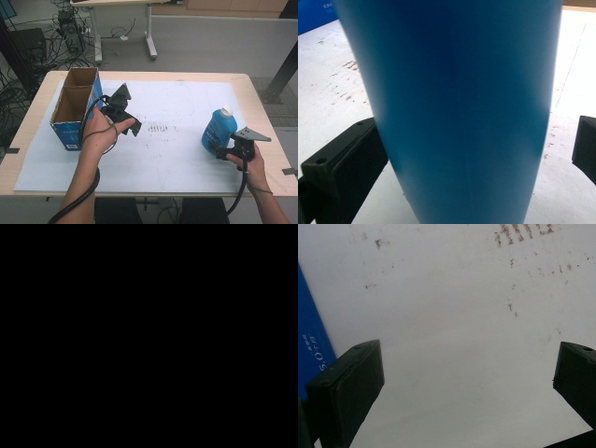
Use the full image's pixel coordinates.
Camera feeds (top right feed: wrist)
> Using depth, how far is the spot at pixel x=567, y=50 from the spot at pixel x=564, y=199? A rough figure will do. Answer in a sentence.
distance from the spot at pixel x=567, y=50 to the spot at pixel x=564, y=199 is roughly 191 millimeters
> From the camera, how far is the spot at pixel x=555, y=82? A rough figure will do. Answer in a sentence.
The camera depth at the spot at pixel x=555, y=82 is 195 millimeters.
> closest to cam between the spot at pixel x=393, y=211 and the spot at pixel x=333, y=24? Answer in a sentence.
When the spot at pixel x=393, y=211 and the spot at pixel x=333, y=24 are compared by distance to the camera, the closer is the spot at pixel x=393, y=211.
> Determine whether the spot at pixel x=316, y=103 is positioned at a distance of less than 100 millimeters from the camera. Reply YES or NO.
NO.
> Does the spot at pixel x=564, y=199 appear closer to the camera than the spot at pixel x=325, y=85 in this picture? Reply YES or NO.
YES.
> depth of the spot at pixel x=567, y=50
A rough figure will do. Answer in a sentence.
Measured from the camera, the spot at pixel x=567, y=50 is 236 millimeters away.
